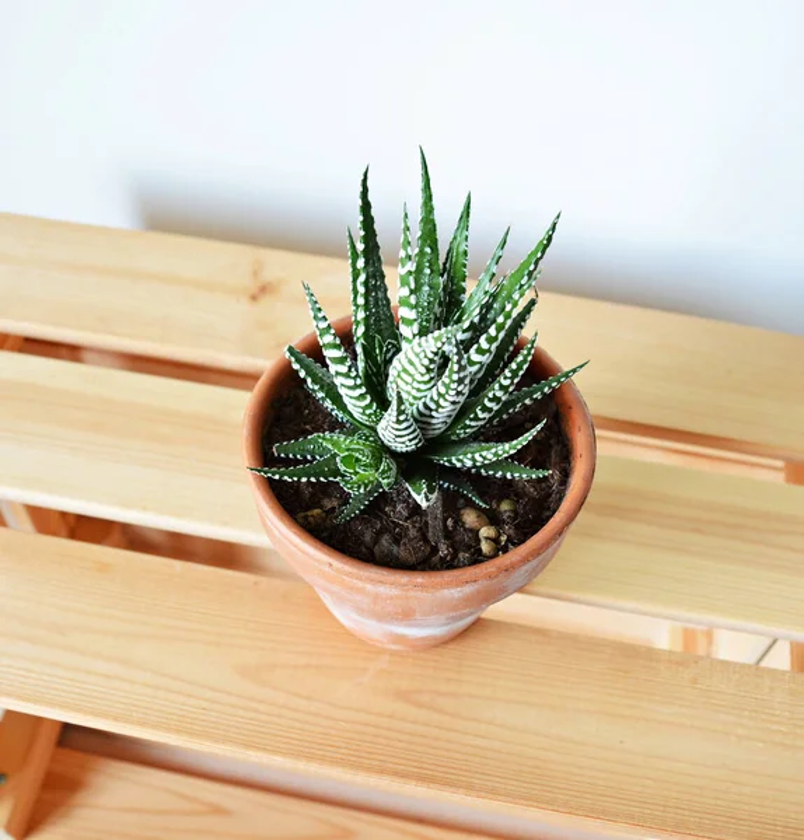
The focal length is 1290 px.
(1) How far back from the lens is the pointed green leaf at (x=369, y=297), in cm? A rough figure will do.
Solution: 37
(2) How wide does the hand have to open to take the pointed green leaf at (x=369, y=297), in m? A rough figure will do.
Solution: 0.01
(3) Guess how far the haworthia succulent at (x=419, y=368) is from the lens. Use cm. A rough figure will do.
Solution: 34
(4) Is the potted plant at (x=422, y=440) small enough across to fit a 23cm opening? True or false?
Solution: true
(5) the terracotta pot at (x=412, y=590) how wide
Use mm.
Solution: 94
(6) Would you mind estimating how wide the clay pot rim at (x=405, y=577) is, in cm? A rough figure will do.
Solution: 10
